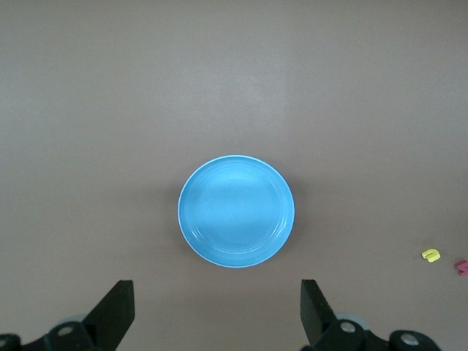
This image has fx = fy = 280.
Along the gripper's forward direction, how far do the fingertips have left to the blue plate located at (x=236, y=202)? 13.3 in.
